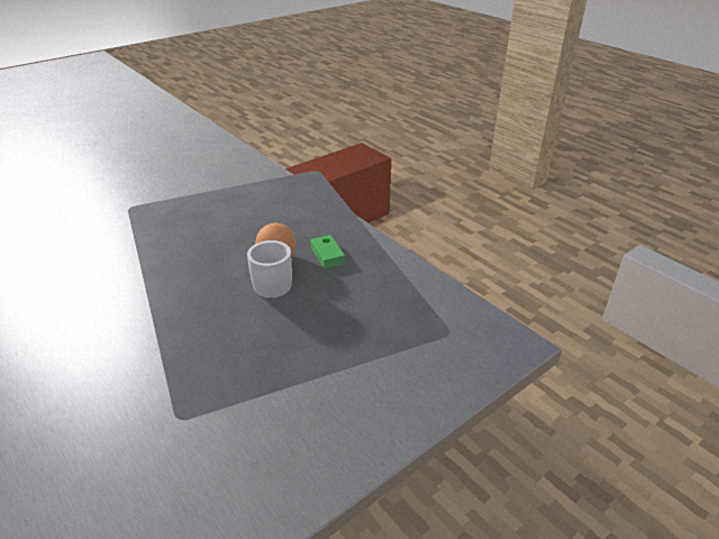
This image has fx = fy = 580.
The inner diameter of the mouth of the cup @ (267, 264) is 5.6cm.
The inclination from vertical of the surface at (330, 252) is 89°.
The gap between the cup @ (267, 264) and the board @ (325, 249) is 6.1cm.
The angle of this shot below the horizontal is 37°.
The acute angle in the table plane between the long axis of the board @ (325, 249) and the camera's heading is 23°.
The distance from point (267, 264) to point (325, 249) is 14.1cm.
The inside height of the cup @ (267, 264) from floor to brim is 5.8cm.
